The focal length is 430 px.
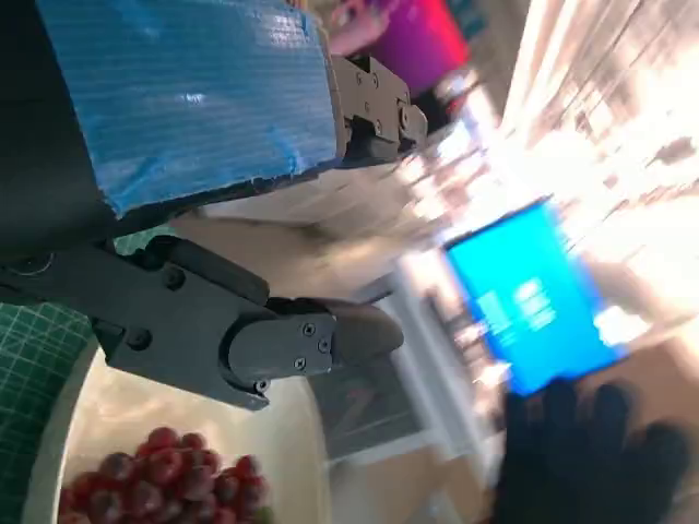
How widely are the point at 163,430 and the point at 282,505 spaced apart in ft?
0.52

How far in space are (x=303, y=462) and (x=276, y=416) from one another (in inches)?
1.89

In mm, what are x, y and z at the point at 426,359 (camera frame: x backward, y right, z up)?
(-1341, 246, -297)

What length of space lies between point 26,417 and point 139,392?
0.234ft

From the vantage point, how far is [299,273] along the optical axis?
7.640 feet

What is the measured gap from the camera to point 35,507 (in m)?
0.19

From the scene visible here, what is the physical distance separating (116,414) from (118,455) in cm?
4.1

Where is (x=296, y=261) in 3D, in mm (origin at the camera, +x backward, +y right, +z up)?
(-2369, -284, 18)

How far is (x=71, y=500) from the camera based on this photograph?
22.2 centimetres

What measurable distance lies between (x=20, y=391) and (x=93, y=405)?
4.0cm

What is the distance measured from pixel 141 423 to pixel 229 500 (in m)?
0.08

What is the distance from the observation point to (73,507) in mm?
219

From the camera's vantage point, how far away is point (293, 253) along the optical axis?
237.4cm

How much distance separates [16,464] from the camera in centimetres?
22.1

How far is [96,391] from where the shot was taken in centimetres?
27.1

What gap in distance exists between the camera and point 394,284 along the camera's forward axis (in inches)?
56.26

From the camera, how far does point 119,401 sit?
0.927ft

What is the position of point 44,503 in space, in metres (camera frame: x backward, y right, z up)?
(-0.189, -0.135, -0.107)
